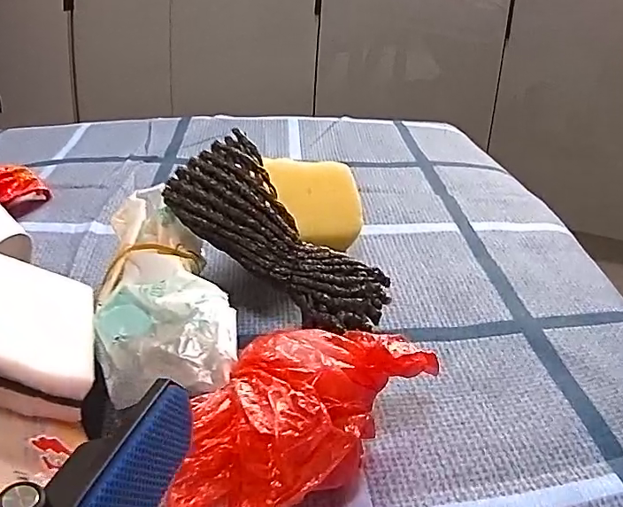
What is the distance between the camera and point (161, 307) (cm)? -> 20.3 cm
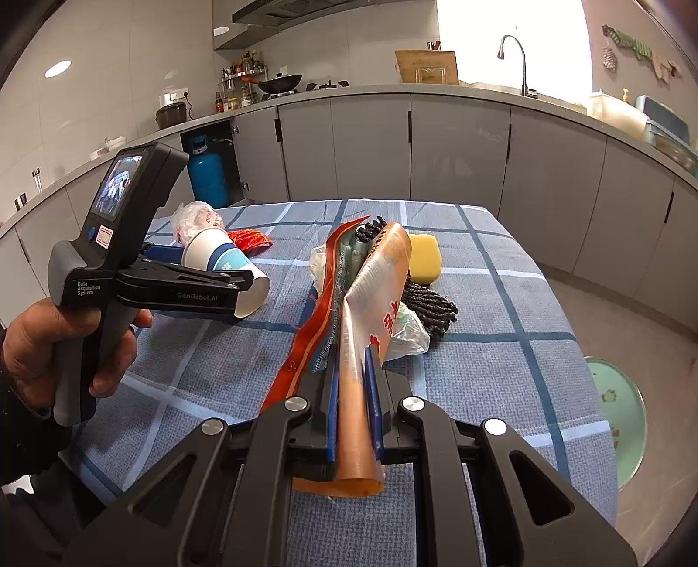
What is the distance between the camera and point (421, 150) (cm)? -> 105.9 cm
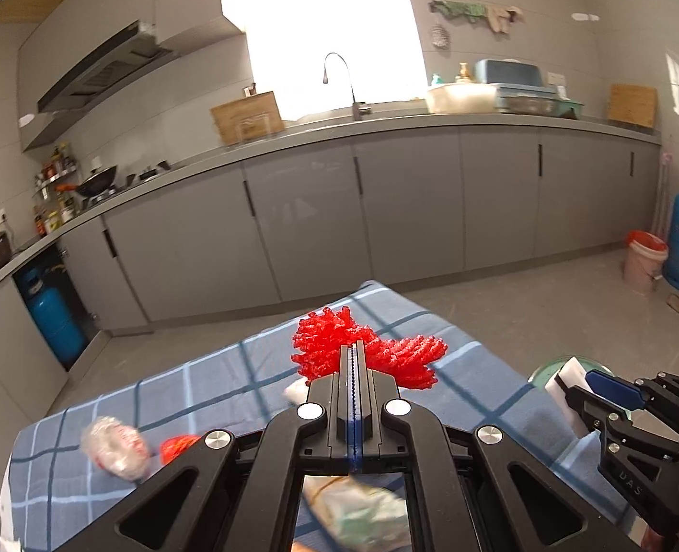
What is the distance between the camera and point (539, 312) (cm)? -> 105.5 cm
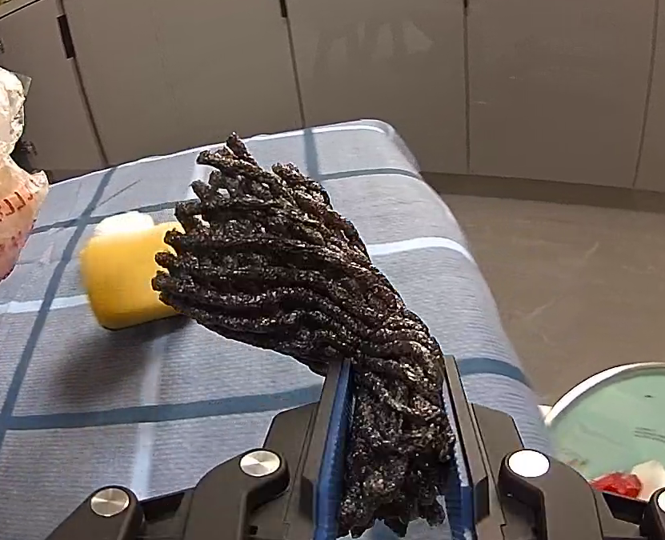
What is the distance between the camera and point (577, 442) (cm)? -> 32.5 cm
